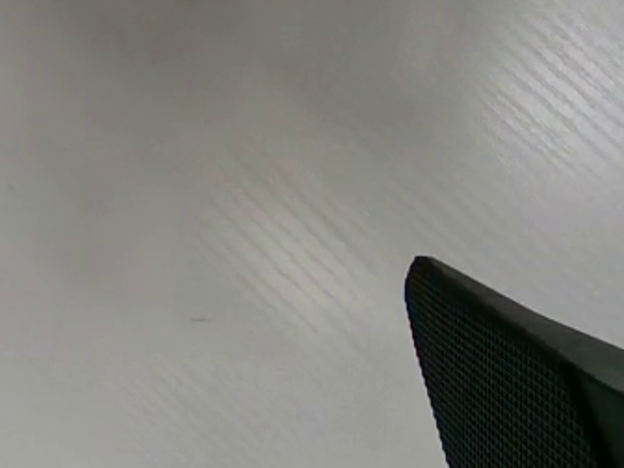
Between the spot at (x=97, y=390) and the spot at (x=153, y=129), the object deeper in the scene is the spot at (x=97, y=390).
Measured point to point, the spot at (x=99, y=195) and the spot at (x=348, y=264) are 8.1 centimetres apart.
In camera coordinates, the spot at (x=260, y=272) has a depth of 23.1 centimetres.
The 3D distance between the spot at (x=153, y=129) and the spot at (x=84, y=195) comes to 3.4 centimetres.
